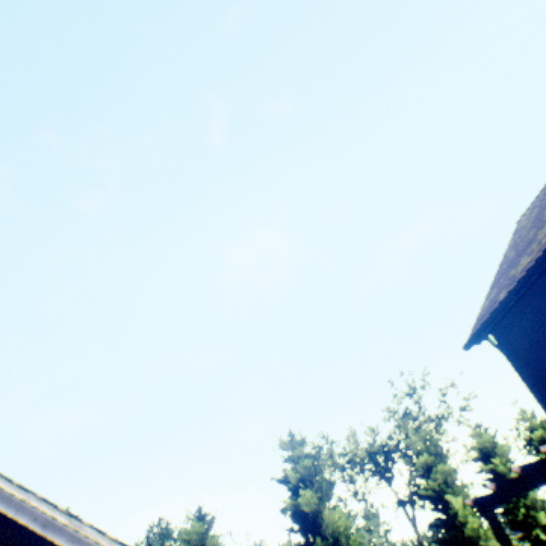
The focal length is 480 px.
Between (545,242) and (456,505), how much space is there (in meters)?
26.8

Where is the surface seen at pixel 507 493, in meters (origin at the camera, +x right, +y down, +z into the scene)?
(4.16, 3.91, 8.98)

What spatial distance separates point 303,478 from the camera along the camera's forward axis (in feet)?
105

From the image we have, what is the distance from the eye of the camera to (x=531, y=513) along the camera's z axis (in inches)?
1390

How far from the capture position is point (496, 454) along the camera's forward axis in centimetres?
3853

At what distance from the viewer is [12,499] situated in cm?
614

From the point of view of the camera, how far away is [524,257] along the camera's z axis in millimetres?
12759

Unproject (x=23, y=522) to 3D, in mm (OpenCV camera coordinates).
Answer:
(-3104, 3067, 6009)

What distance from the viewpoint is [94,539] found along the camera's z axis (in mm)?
5996

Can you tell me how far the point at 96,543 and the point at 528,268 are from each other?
10.2m

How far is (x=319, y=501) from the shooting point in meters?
31.2

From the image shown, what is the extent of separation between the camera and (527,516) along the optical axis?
3553 centimetres

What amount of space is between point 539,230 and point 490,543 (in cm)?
2601

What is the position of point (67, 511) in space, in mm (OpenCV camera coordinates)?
(-2601, 2981, 6119)

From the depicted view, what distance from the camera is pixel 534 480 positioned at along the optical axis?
8.40 m
